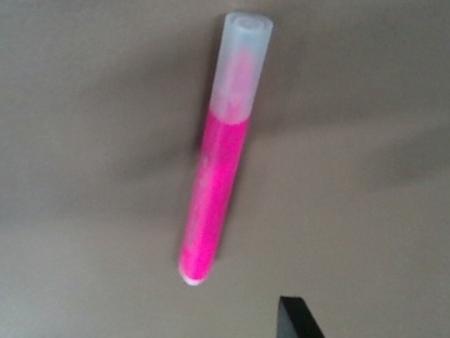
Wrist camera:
How wide should I open the fingers to get around the pink marker at (218, 165) (meters)?
0.016
